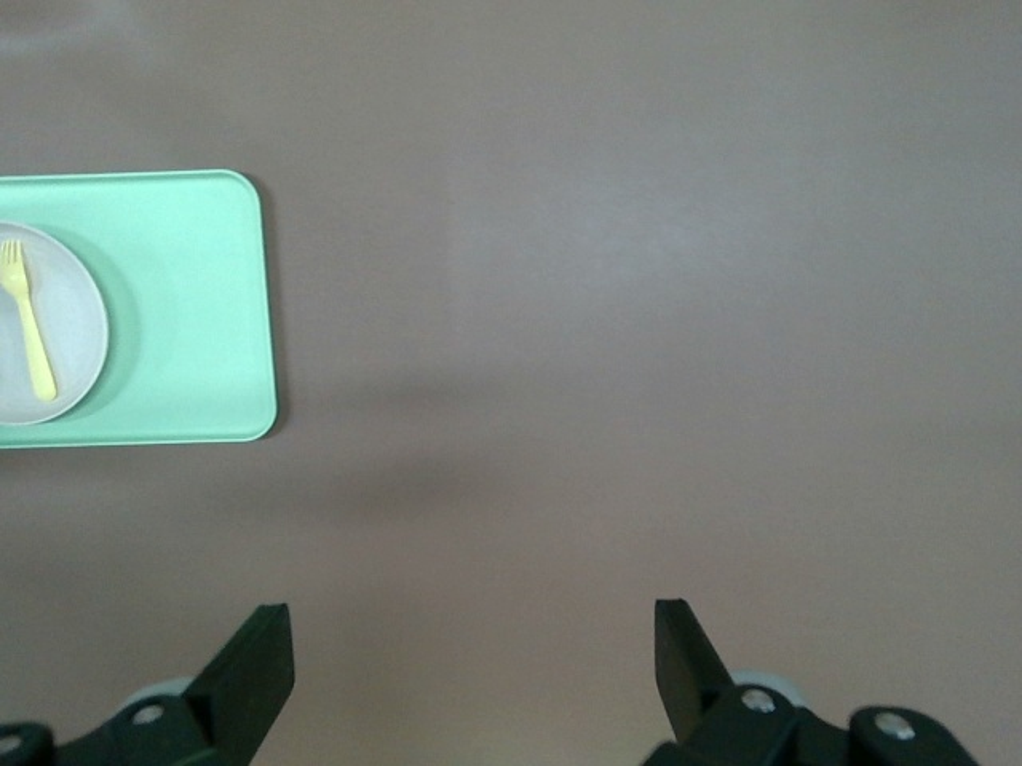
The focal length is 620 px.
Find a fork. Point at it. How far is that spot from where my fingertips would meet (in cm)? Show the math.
Where the fingertips would meet: at (474, 610), depth ≈ 16.4 cm
Fork: at (11, 254), depth ≈ 59.6 cm
Ahead = object depth - fingertip depth = 59.6 - 16.4 = 43.2 cm
Right of the fingertips ≈ -47.9 cm
Down from the fingertips ≈ -18.7 cm
Straight-line distance = √(ahead² + right² + down²) = √(43.2² + (-47.9)² + (-18.7)²) = 67.2 cm
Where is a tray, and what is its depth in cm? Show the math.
Location: (168, 243)
Edge pixels: (131, 175), (138, 443)
Span in pixels = √((138 - 131)² + (443 - 175)²) = 268 px
Real span ≈ 26.7 cm
Distance from the camera = focal length × real span / span in pixels = 620 × 26.7 / 268 = 61.8 cm
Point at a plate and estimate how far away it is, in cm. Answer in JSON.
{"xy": [66, 294], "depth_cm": 60.7}
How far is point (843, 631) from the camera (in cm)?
64.8
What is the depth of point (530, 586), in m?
0.65
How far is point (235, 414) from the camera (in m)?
0.62
